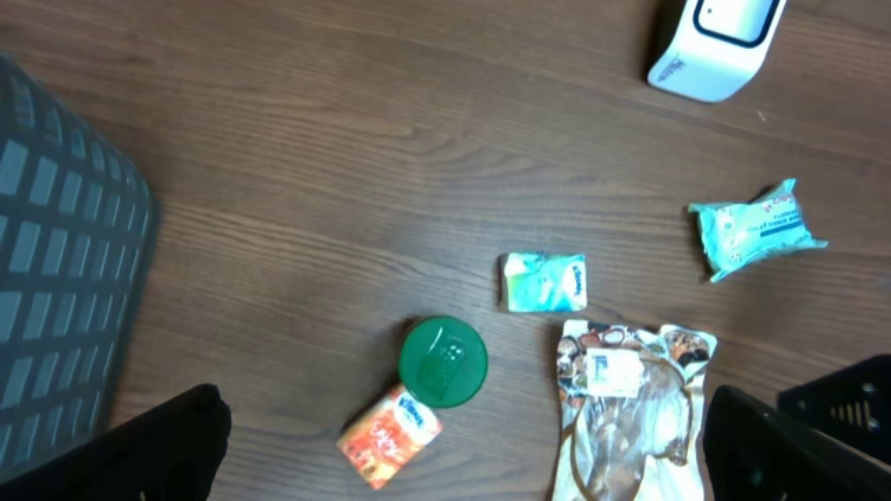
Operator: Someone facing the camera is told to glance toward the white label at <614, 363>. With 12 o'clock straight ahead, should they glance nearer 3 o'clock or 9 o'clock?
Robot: 9 o'clock.
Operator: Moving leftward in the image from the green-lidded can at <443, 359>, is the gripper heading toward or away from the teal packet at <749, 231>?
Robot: Away from.
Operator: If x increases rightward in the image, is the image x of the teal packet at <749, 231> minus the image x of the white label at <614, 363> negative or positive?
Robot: Positive.
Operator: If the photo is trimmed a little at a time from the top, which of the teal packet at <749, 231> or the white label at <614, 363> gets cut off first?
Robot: The teal packet.
